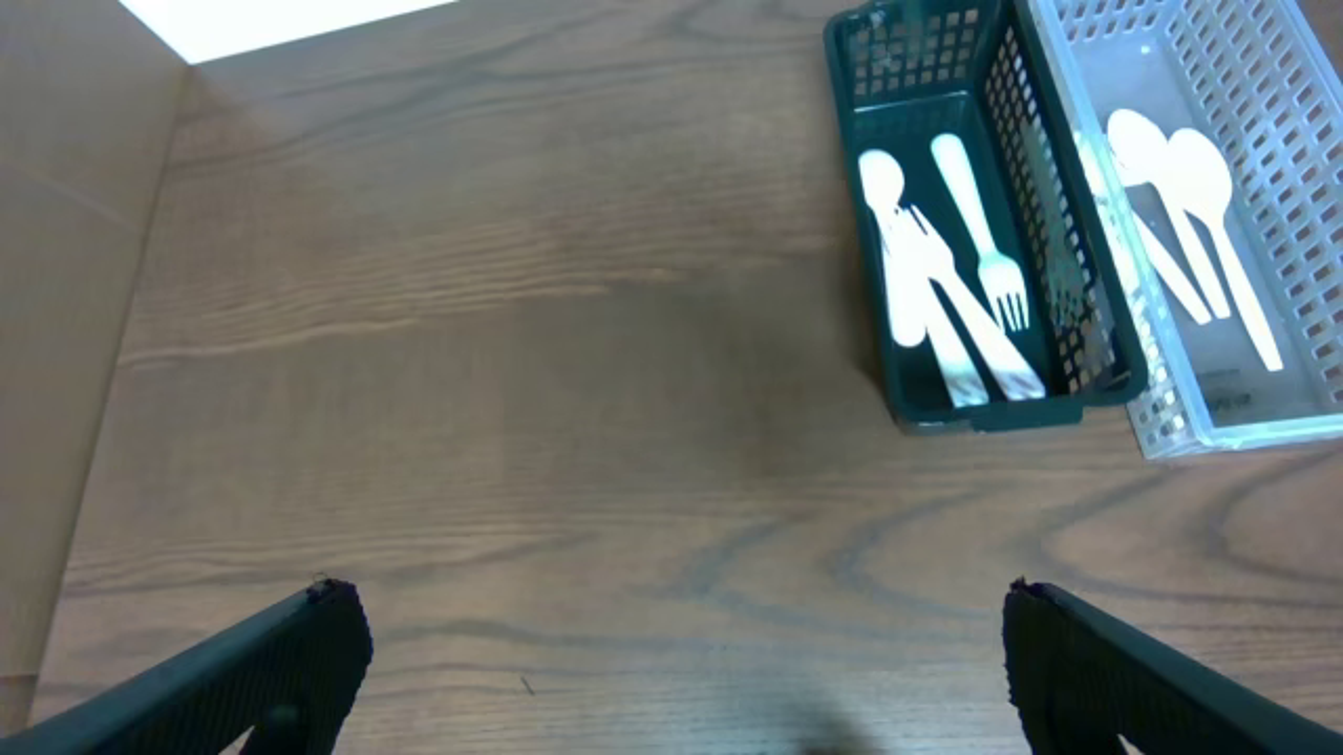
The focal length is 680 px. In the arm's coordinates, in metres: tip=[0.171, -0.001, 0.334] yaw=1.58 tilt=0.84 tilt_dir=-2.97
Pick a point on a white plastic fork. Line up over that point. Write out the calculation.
White plastic fork: at (999, 271)
Going straight down, the gripper lands at: (776, 636)
Gap right in the image ≈ 0.158 m
Gap up in the image ≈ 0.227 m
Image right, in the arm's axes = (cos(yaw), sin(yaw)) = (cos(1.58), sin(1.58)) = (-0.009, 1.000)
Image up, in the arm's axes = (-sin(yaw), cos(yaw)) = (-1.000, -0.009)
Move = gap right * image right + gap up * image up = 0.158 * (-0.009, 1.000) + 0.227 * (-1.000, -0.009) = (-0.228, 0.156) m
Goal = tip + move = (0.171, -0.001) + (-0.228, 0.156) = (-0.057, 0.155) m
Distance to move = sqrt((-0.228)^2 + 0.156^2) = 0.276 m
Lined up before the move (within 0.02 m)? 0.276 >= 0.02, so no
